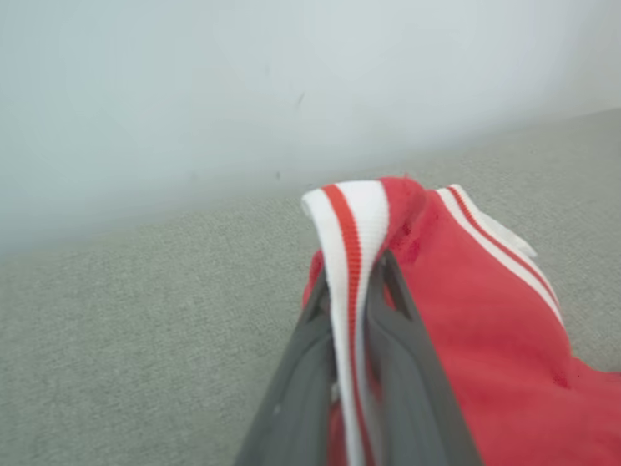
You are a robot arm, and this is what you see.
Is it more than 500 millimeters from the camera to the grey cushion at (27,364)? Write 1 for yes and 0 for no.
0
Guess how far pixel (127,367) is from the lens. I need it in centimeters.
20.6 centimeters
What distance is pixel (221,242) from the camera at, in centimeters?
27.8 centimeters
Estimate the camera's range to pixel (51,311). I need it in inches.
9.2 inches
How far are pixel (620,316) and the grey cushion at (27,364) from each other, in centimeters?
33.6 centimeters
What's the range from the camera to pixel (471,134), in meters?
0.569 meters
